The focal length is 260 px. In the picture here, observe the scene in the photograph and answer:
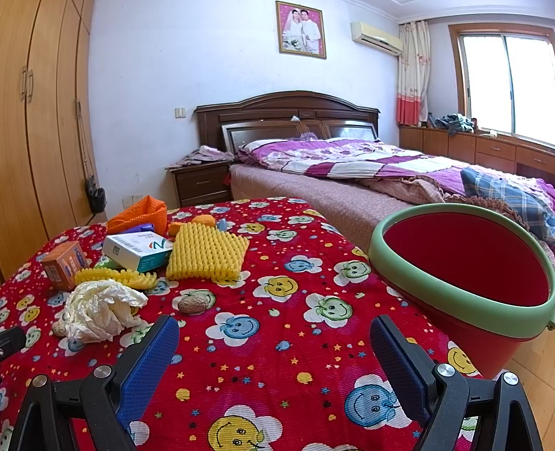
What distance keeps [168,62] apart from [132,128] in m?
0.635

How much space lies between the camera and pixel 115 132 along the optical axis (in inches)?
65.17

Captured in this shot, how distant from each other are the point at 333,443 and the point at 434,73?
3.936 meters

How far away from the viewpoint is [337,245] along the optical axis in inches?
10.98

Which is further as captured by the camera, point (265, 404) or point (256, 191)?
point (256, 191)

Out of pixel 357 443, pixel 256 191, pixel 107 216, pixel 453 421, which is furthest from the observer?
pixel 107 216

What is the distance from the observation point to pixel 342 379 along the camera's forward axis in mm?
123

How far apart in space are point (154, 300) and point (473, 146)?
10.332ft

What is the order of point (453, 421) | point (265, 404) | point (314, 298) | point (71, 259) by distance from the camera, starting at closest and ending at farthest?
point (453, 421) → point (265, 404) → point (314, 298) → point (71, 259)

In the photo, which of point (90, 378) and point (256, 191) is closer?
point (90, 378)

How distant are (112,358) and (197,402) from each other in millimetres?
81

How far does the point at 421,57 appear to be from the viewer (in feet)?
8.183

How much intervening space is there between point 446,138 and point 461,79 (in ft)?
3.095

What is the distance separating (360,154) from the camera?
183.1cm

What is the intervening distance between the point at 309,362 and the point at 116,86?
89.59 inches

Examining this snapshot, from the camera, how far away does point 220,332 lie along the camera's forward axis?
0.170 m

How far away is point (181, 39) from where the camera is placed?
1.649 m

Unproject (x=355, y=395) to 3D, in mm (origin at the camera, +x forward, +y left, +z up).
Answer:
(111, -43, -90)

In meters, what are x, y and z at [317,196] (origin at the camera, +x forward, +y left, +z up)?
(0.992, -0.157, 0.113)

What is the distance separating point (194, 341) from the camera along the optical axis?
0.161 meters

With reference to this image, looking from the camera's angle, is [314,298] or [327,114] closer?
[314,298]

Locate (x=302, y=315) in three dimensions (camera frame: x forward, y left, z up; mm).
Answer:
(182, -18, -66)

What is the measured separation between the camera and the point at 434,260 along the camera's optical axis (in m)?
0.327
